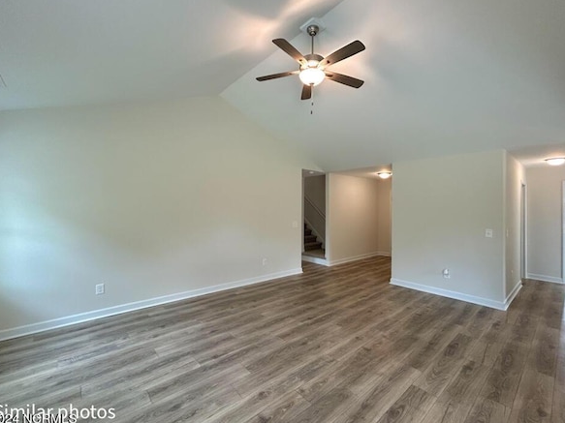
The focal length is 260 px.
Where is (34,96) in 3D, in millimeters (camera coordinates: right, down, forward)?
(-2594, -1212, 2753)

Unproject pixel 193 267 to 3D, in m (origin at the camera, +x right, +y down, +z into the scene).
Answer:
(-1.49, 0.94, 4.40)

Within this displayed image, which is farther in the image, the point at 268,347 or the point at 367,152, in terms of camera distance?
the point at 367,152

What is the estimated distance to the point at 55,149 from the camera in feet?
10.7

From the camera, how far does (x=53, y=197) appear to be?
3.27 metres

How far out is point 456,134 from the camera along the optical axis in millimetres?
3672

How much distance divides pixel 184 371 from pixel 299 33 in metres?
3.56

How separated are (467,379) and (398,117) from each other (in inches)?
124

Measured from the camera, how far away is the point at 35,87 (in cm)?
256

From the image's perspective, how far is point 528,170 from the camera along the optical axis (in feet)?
17.9

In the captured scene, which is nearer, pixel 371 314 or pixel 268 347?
pixel 268 347

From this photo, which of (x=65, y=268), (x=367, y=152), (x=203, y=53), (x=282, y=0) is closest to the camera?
(x=282, y=0)

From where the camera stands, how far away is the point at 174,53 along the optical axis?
253cm

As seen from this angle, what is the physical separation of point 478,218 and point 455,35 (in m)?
2.86

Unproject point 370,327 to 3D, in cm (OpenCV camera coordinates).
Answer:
(111, 145, 325)

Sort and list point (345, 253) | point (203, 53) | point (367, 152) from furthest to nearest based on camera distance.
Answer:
point (345, 253)
point (367, 152)
point (203, 53)

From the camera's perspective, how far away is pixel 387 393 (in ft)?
6.90

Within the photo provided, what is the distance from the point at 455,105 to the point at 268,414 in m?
3.77

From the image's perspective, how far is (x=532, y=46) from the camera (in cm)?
216

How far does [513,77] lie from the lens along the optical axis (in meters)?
2.52

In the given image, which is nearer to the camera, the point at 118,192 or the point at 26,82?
the point at 26,82

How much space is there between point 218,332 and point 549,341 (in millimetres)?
3797

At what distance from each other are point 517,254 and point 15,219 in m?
7.60
